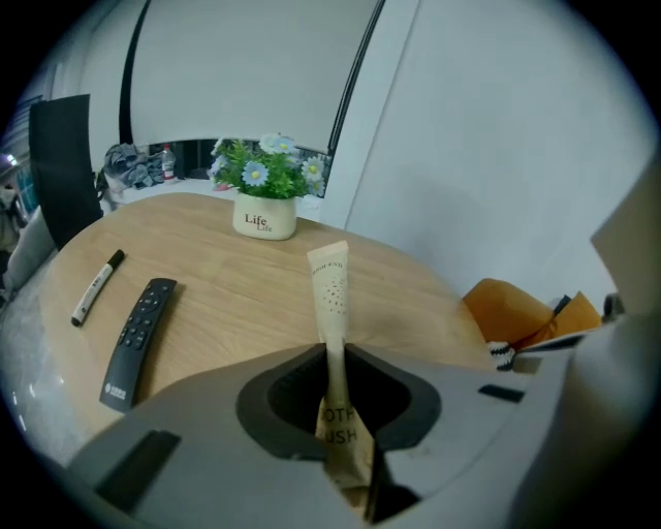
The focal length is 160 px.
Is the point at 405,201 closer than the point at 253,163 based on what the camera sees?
No

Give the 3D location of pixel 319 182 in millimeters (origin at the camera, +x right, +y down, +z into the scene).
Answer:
(-24, -141, 244)

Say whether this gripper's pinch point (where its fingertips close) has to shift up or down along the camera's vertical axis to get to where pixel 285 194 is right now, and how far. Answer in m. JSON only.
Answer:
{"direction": "up", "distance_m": 0.168}

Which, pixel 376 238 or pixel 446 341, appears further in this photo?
pixel 376 238

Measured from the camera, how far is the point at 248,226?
255mm

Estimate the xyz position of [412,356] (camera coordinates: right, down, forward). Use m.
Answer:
(0.100, 0.116, 0.169)

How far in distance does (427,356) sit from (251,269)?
275mm

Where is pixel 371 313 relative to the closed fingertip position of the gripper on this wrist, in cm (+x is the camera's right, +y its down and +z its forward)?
(4.5, 1.4, 10.0)

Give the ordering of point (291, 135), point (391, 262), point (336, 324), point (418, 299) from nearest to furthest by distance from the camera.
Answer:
point (336, 324) < point (418, 299) < point (391, 262) < point (291, 135)

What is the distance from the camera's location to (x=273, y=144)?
181mm

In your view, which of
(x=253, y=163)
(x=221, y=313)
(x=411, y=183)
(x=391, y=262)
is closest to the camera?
(x=221, y=313)

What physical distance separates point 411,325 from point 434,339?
0.043 meters

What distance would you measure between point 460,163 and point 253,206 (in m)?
0.588

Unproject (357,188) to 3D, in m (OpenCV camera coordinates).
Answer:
(0.077, -0.245, 0.463)

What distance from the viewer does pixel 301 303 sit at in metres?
0.193

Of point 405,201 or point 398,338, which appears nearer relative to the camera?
point 398,338

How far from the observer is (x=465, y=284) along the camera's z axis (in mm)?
606

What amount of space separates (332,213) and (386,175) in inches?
8.42

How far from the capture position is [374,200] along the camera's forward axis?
48.3 centimetres

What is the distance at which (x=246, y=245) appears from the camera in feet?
0.826

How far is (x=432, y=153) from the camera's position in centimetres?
36.2

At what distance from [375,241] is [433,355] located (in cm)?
30.1

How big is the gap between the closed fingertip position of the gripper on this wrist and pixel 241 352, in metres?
0.103

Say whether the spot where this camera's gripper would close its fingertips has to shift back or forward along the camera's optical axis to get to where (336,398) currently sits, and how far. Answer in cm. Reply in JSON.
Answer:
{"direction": "back", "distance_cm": 2.0}

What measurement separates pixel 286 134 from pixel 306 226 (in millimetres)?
429

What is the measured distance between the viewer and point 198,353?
10.9cm

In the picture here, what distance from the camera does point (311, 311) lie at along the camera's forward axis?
18.8 cm
